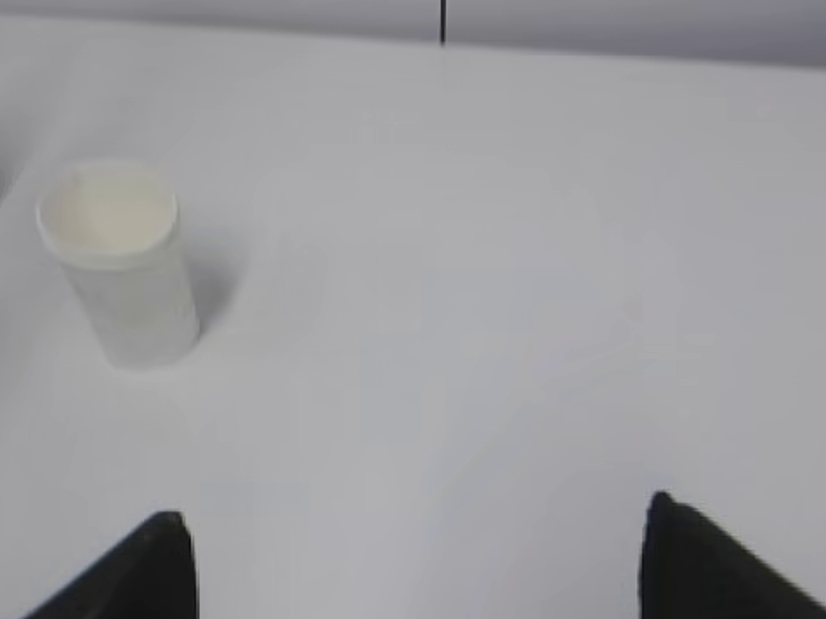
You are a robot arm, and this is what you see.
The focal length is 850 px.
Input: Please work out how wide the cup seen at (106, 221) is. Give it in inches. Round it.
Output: 2 in.
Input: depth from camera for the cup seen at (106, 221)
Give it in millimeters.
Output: 446 mm.
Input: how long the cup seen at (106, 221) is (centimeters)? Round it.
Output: 11 cm.
